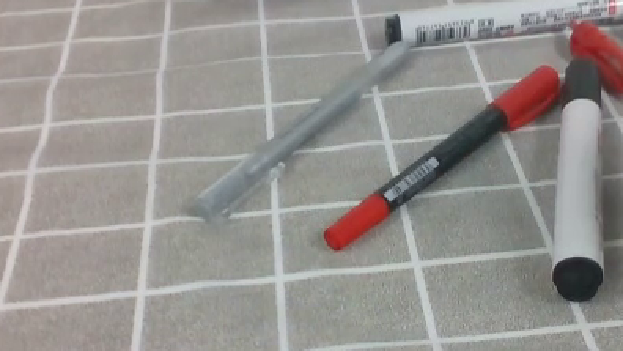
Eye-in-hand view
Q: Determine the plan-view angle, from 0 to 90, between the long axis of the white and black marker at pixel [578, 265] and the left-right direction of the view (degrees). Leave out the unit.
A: 78
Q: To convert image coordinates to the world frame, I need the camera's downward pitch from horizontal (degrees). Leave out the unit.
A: 35
